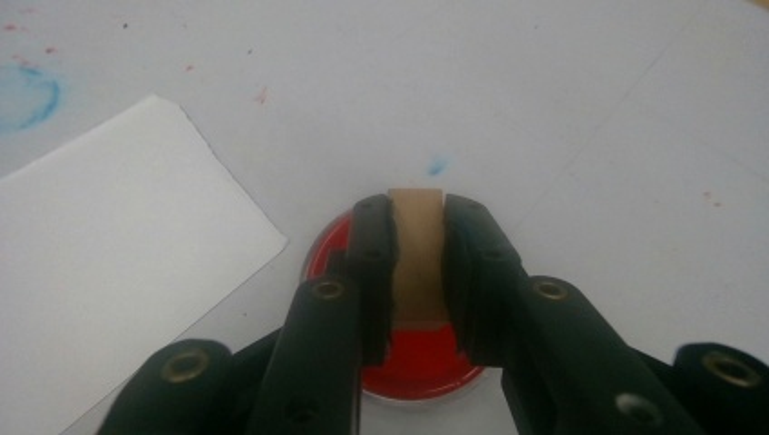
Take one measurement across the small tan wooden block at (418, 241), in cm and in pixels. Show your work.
Real span ≈ 3.8 cm
Opposite edges: (417, 188), (421, 328)
Span in the image = sqrt((421 - 417)^2 + (328 - 188)^2) = 140 px
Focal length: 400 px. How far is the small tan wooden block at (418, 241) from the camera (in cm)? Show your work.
Depth = focal length * real span / span in the image = 400 * 3.8 / 140 = 10.9 cm
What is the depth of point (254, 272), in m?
0.158
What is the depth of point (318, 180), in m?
0.180
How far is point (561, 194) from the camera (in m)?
0.188
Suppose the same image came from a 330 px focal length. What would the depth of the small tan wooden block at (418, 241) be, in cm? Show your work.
Depth = focal length * real span / span in the image = 330 * 3.8 / 140 = 9.0 cm
